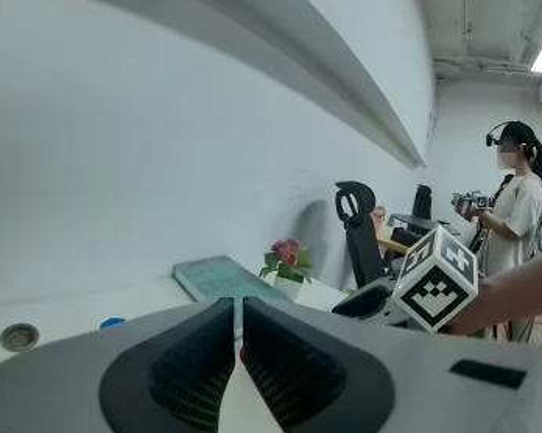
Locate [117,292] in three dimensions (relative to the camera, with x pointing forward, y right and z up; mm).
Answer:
(438, -324, -173)

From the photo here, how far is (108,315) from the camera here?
0.370 meters

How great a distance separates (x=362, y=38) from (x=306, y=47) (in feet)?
0.724

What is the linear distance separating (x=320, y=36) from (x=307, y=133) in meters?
0.345

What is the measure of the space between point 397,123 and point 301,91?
1.097 meters

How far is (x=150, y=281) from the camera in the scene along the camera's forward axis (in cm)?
51.4

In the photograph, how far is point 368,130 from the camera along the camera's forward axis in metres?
1.374

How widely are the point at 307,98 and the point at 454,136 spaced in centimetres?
451.9

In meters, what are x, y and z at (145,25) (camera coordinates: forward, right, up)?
(0.317, -0.229, 0.359)

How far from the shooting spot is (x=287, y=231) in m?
0.936

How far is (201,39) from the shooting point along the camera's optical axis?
16.36 inches

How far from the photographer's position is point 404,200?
3.315 metres

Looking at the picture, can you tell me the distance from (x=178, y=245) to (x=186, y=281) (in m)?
0.093

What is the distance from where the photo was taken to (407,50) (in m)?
1.317

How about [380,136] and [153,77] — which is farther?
[380,136]

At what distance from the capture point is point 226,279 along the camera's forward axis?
55.7 centimetres

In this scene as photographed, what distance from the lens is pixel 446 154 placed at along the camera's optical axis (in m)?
3.856

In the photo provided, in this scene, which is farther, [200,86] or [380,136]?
[380,136]

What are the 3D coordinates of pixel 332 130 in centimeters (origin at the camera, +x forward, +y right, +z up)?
(99.5, 28.0, 37.8)

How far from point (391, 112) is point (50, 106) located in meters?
1.528

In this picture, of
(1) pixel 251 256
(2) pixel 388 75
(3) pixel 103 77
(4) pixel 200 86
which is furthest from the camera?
(2) pixel 388 75

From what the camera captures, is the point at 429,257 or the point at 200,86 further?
the point at 200,86

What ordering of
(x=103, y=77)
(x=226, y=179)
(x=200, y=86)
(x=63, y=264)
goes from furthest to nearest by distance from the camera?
(x=226, y=179) → (x=200, y=86) → (x=63, y=264) → (x=103, y=77)
